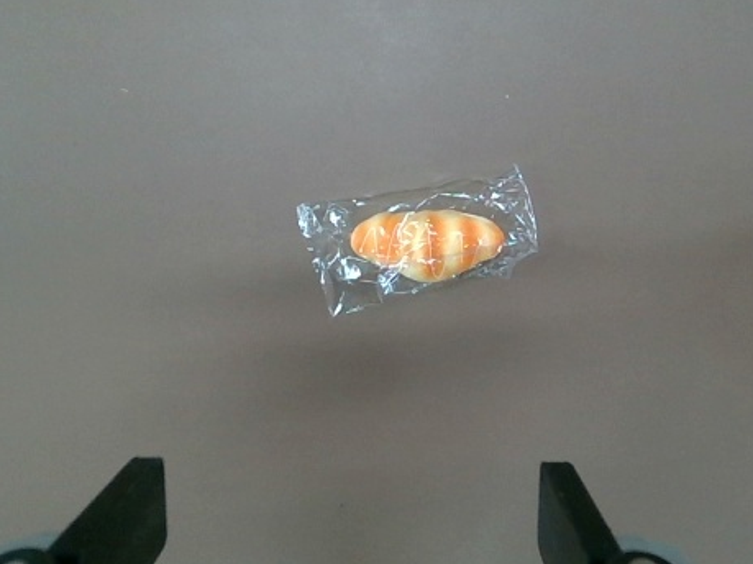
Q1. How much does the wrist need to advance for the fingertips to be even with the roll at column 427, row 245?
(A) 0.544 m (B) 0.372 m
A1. (B)

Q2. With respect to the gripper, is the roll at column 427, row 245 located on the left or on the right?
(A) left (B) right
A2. (B)

